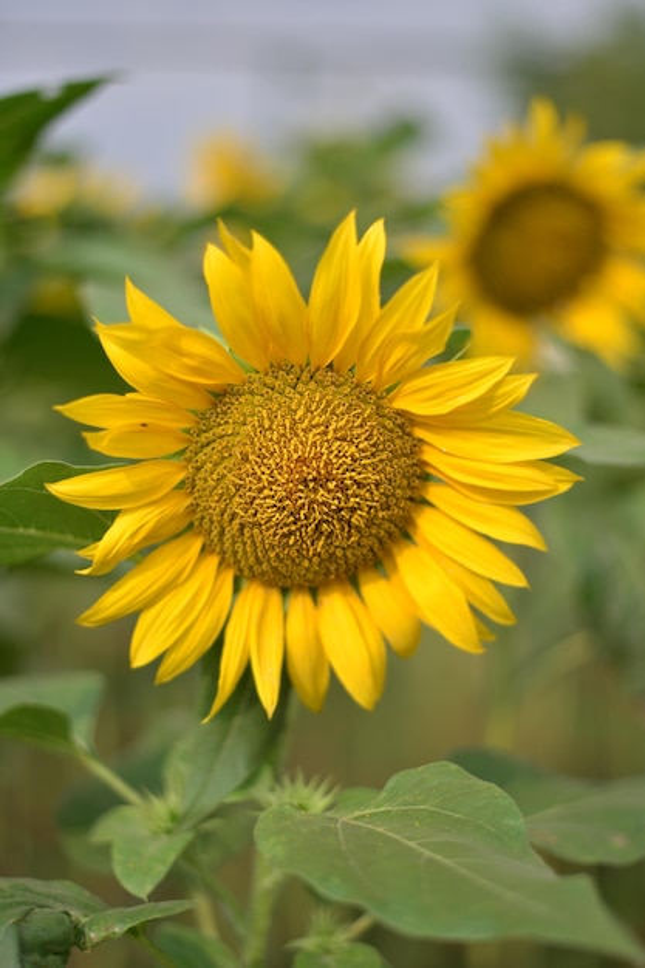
Input: How far away from the viewer does the yellow sunflower petal seen at (500, 438) sit?
Output: 0.553m
Input: What's the distance from my viewpoint to the sunflower center disc seen at (300, 477)?
Output: 0.566m
Input: I want to know how far the surface at (246, 528) is from the camera.
Output: 0.563m
Input: So how far away from us is the sunflower seen at (310, 477) in this picture?
Output: 0.566m
Input: i need the depth for the surface at (133, 367)
Output: 0.537m
